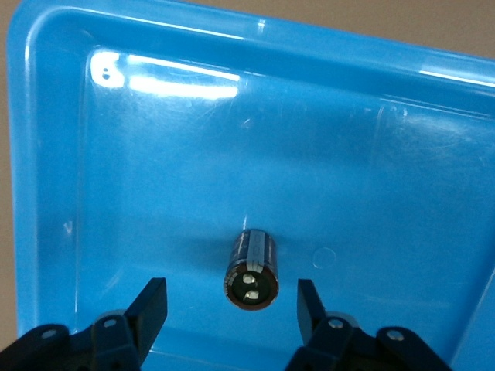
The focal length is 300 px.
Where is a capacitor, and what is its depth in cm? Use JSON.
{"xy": [251, 281], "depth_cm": 16.3}
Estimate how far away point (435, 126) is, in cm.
18.1
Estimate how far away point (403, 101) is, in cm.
17.8
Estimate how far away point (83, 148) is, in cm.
19.5
